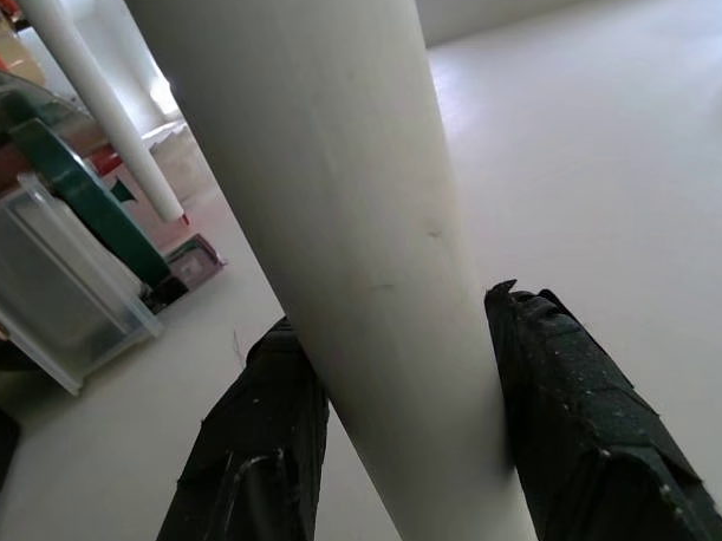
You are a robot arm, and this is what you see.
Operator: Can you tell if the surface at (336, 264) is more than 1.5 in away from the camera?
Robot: Yes.
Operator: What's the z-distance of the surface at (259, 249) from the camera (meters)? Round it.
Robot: 0.06 m.
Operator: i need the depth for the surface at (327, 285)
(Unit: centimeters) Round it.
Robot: 6 cm.
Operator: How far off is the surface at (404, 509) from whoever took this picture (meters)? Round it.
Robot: 0.08 m.
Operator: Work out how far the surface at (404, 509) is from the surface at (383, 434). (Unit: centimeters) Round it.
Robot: 2 cm.
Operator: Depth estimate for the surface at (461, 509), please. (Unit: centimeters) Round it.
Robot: 8 cm.
